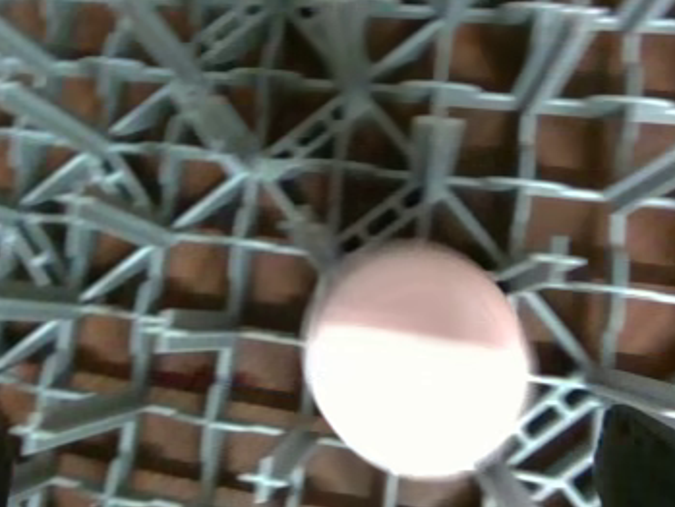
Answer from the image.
camera depth of the spot at pixel (631, 225):
10.5in
farther target (the spot at pixel (57, 35), the spot at pixel (383, 349)):
The spot at pixel (57, 35)
the spot at pixel (175, 0) depth value:
11.5in
the spot at pixel (316, 444) camera distance:
9.8in
measured depth of the spot at pixel (329, 101):
11.1in
the spot at pixel (246, 268) z-depth:
10.8in
the spot at pixel (631, 225) / the spot at pixel (329, 101) distance:
5.4in
